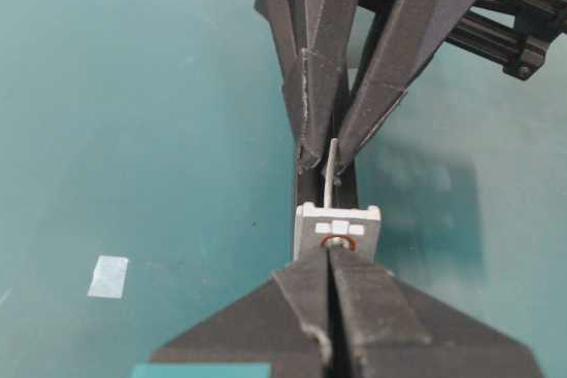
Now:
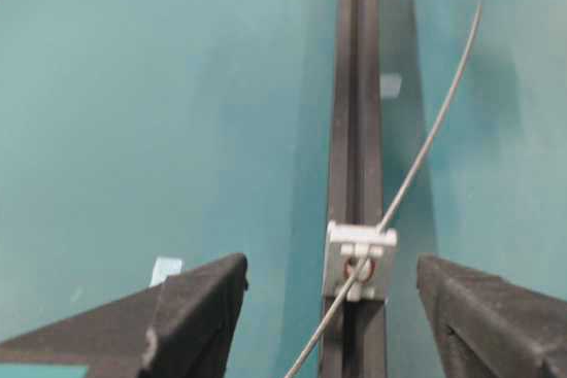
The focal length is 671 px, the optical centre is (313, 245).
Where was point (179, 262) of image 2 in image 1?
[125, 260]
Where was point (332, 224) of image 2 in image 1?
[303, 205]
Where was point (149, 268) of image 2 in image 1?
[92, 267]
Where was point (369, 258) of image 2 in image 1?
[348, 237]
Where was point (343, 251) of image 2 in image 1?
[318, 230]
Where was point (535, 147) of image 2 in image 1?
[513, 141]
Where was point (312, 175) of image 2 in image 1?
[276, 168]
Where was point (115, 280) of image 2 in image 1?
[51, 281]
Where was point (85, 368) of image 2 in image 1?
on the gripper
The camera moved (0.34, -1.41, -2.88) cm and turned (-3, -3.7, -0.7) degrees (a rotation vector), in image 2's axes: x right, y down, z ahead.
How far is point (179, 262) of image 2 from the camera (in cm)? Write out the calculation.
Same point in image 1: (125, 260)
Lens distortion: small
With the camera's turn undone = (125, 260) rotated by (3, 3.7, 0.7) degrees = (171, 223)
Disparity in y = 223 - 262 = -39 px
Pixels from centre = 223 - 245 = -22 px
Depth = (focal length · move down - pixels from centre · move ahead) / disparity = (671 · (-1.41) - (-22) · (-2.88)) / (-39) = (-946.11 - 63.36) / (-39) = -1009.47 / (-39) = 25.9 cm
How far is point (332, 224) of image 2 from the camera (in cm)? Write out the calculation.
Same point in image 1: (303, 205)
Lens distortion: small
With the camera's turn undone = (303, 205) rotated by (3, 3.7, 0.7) degrees = (347, 170)
Disparity in y = 170 - 224 = -54 px
Pixels from centre = 170 - 245 = -75 px
Depth = (focal length · move down - pixels from centre · move ahead) / disparity = (671 · (-1.41) - (-75) · (-2.88)) / (-54) = (-946.11 - 216) / (-54) = -1162.11 / (-54) = 21.5 cm
